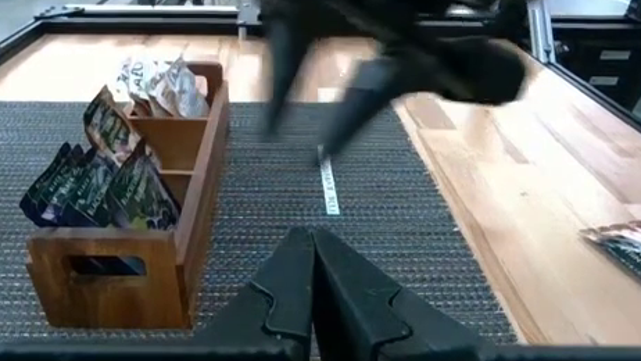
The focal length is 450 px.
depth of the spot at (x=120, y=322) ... 24.5 centimeters
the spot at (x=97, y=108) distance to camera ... 29.8 centimeters
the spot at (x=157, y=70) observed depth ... 36.1 centimeters
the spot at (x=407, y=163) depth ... 41.1 centimeters
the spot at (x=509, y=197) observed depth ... 37.5 centimeters
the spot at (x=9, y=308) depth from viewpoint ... 24.5 centimeters
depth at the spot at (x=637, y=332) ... 27.1 centimeters
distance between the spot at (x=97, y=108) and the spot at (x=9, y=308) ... 13.9 centimeters
